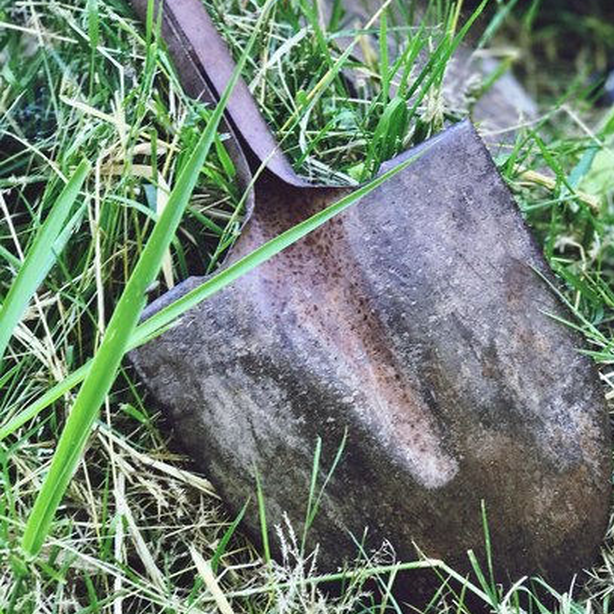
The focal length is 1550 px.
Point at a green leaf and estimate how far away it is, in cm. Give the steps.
Position in the image: (118, 341)
Endpoints: (27, 554), (236, 74)
Size in the image = sqrt((236 - 27)^2 + (554 - 74)^2) = 524 px
Real size ≈ 26.0 cm
Distance from the camera = focal length * real size / size in the image = 1550 * 26.0 / 524 = 76.9 cm
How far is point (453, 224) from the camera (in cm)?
91.4
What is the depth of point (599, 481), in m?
0.92
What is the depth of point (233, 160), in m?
0.93
